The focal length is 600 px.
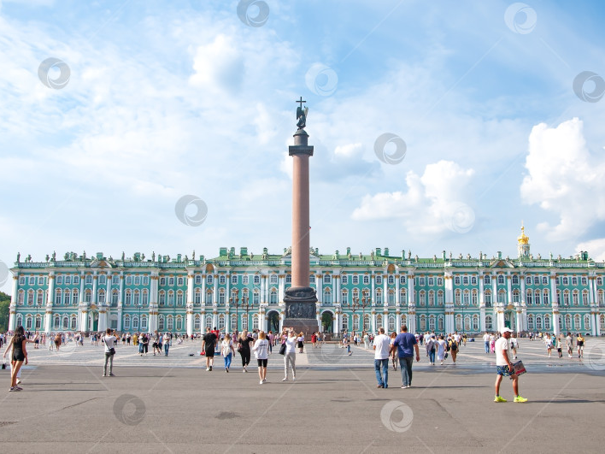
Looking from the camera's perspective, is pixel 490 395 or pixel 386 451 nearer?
pixel 386 451

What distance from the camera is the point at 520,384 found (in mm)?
16595

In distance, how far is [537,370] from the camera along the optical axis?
22535mm

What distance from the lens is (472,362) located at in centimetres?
2903

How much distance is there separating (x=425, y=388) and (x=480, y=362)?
1470 centimetres

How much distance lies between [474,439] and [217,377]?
39.7 feet

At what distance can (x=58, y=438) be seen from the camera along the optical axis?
28.4ft

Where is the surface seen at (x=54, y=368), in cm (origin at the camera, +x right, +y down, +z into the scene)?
(-952, 545, 2303)

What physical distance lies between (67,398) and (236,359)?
1900cm

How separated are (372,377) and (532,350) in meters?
31.4

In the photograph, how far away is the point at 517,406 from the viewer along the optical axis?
11.9 meters

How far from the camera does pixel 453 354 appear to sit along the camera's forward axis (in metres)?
27.0

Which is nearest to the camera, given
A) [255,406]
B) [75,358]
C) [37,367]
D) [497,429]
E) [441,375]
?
[497,429]

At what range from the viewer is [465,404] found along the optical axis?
12232mm

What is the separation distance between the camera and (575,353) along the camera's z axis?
3938 cm

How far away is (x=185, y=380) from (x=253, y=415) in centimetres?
744

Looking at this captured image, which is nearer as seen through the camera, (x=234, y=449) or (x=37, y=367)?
(x=234, y=449)

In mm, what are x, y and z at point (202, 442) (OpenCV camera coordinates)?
(-1403, 3039, 8444)

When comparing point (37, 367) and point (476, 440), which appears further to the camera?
point (37, 367)

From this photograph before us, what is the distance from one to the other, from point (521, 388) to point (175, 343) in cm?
5983

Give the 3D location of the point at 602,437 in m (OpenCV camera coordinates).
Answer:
(4.48, 3.14, 8.88)

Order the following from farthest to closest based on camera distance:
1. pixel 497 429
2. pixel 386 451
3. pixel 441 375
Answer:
pixel 441 375 → pixel 497 429 → pixel 386 451

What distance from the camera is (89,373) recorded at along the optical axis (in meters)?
20.8
